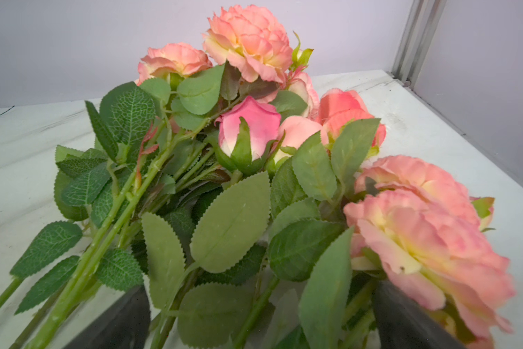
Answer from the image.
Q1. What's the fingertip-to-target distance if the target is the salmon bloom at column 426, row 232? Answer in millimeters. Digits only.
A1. 75

